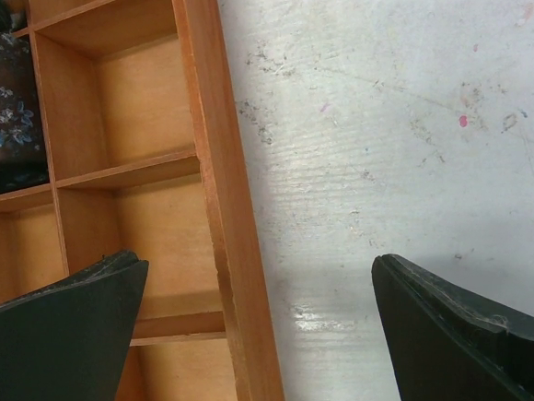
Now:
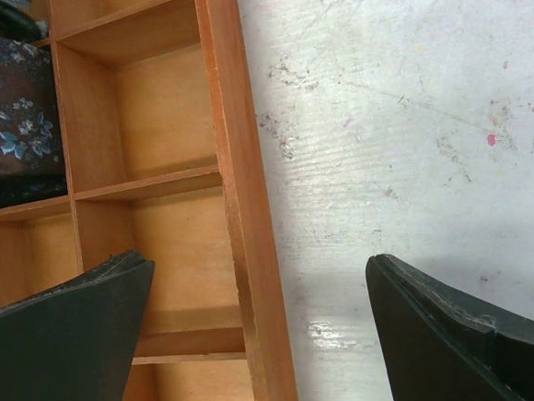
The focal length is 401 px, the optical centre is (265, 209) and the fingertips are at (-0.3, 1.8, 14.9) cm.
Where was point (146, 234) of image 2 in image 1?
[130, 222]
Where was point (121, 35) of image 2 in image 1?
[100, 25]
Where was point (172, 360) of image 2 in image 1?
[156, 342]
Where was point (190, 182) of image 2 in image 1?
[170, 168]
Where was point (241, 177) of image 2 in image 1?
[219, 161]
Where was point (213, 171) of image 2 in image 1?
[190, 156]
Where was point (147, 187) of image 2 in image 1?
[128, 173]
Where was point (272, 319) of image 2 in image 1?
[252, 302]
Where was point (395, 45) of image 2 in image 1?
[369, 30]
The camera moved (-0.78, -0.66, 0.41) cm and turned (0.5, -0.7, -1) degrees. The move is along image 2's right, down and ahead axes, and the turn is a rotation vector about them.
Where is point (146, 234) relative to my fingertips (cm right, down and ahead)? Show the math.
In image 1: (130, 222)
Lens distortion: small
Corrected for the turn = (130, 222) rotated by (-0.5, 0.7, 1) degrees = (135, 223)
Shift in x = 135 - 146 = -11 px
Pixels from centre = 135 - 265 = -130 px
Depth = (focal length * move right - pixels from centre * move ahead) / shift = (401 * (-0.78) - (-130) * 0.41) / (-11) = (-312.78 - (-53.3)) / (-11) = -259.48 / (-11) = 23.6 cm
Right of the camera = (x - centre x) * depth / focal length = (146 - 265) * 23.6 / 401 = -7.0 cm
Down from the camera = (y - centre y) * depth / focal length = (234 - 209) * 23.6 / 401 = 1.5 cm
From the fingertips = (right, down, depth) - fingertips = (-7.0, 1.5, 23.6) - (-0.3, 1.8, 14.9) = (-6.7, -0.3, 8.7) cm
Is that point where the fingertips would close? no
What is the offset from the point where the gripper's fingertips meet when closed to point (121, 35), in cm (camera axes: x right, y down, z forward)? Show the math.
In image 1: (100, 25)
Lens distortion: small, but there's too little parallax to triangulate reliably
Depth: about 20.9 cm
Right of the camera = (x - centre x) * depth / focal length = (121 - 265) * 20.9 / 401 = -7.5 cm
Down from the camera = (y - centre y) * depth / focal length = (35 - 209) * 20.9 / 401 = -9.1 cm
From the fingertips = (right, down, depth) - fingertips = (-7.5, -9.1, 20.9) - (-0.3, 1.8, 14.9) = (-7.2, -10.9, 6.0) cm
Is that point where the fingertips would close? no
